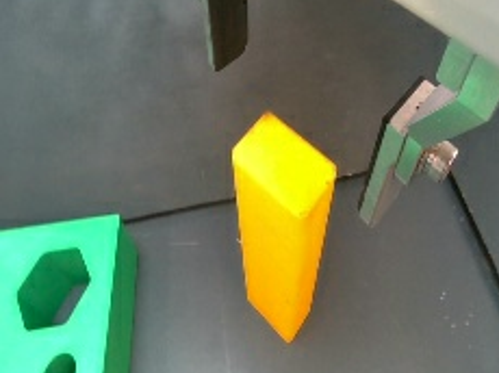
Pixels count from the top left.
the block seen at column 285, row 187 max extent: 14.3 cm
